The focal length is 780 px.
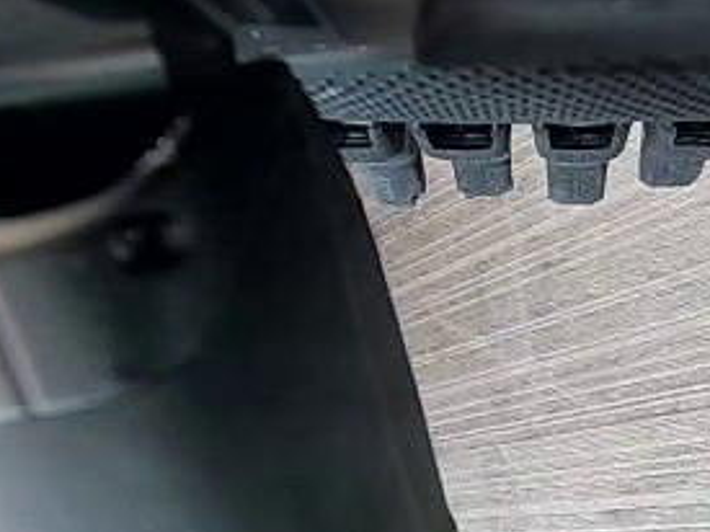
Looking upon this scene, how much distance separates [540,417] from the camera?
34.65 inches

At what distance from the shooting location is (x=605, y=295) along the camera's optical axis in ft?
2.65

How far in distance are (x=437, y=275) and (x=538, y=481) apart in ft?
1.05

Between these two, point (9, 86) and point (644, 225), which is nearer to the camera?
point (9, 86)

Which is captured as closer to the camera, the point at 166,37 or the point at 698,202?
the point at 166,37

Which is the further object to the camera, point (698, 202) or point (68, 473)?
point (698, 202)

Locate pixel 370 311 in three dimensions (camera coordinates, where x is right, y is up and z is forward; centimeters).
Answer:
(0.1, -0.4, 7.0)

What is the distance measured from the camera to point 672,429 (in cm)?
72.4

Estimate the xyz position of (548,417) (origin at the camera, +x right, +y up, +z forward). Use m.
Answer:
(0.220, -0.178, 0.871)

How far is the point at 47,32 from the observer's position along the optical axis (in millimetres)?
62

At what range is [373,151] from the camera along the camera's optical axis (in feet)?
0.39

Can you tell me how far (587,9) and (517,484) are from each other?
0.91 metres

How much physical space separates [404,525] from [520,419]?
0.88 meters

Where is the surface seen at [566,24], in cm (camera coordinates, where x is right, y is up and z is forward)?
(1.9, 2.1, 6.9)

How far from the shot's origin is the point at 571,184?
14.2cm

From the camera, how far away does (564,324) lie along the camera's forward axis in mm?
858

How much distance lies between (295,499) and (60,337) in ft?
0.07

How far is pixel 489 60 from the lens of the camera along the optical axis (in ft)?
0.26

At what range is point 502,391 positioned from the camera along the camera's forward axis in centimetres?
94.0

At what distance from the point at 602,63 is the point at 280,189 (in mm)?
37
